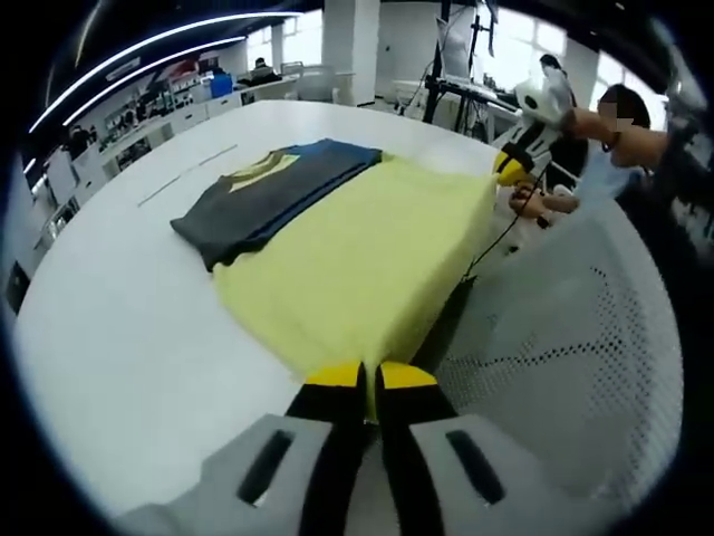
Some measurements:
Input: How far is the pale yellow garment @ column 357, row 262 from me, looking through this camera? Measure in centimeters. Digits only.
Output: 21.6
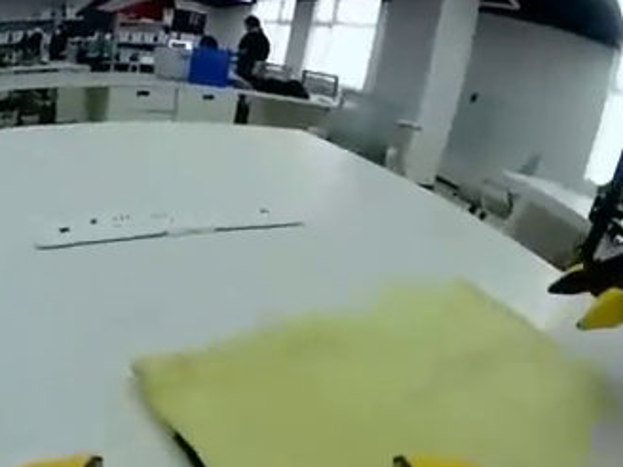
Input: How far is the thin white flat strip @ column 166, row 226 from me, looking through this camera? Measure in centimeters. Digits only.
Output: 38.6
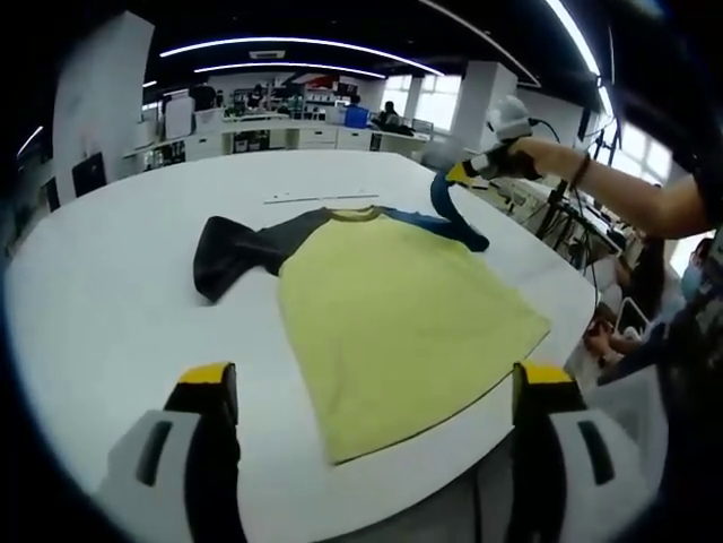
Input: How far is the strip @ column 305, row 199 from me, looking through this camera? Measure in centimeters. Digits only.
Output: 53.4
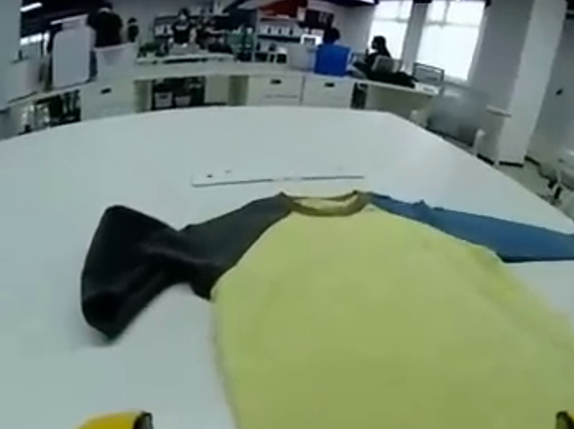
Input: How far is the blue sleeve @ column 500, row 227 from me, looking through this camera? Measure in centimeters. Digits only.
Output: 47.7
